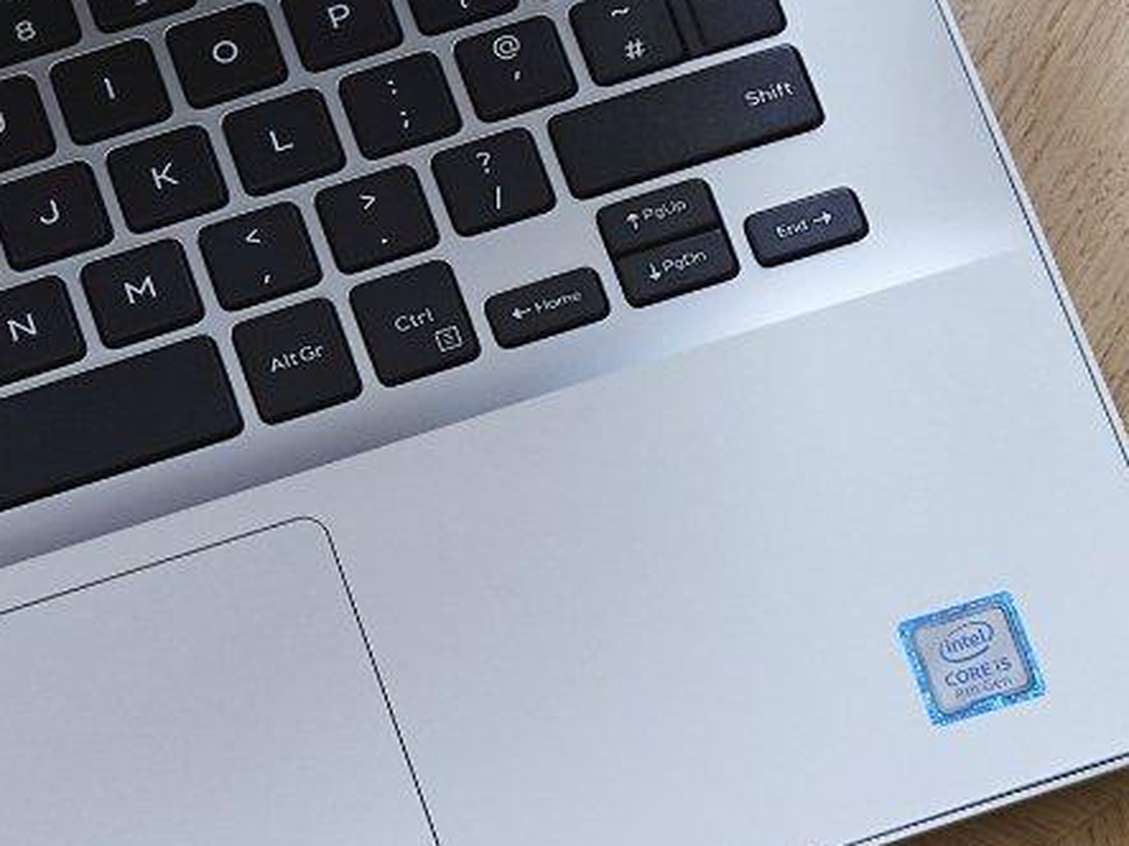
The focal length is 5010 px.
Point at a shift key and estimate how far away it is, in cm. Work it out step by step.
Location: (686, 123)
Endpoints: (554, 154), (809, 87)
Size in pixels = √((809 − 554)² + (154 − 87)²) = 264 px
Physical size ≈ 3.9 cm
Depth = focal length × physical size / size in pixels = 5010 × 3.9 / 264 = 74.0 cm
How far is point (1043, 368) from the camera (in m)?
0.73
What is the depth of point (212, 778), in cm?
71.3
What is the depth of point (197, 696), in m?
0.72
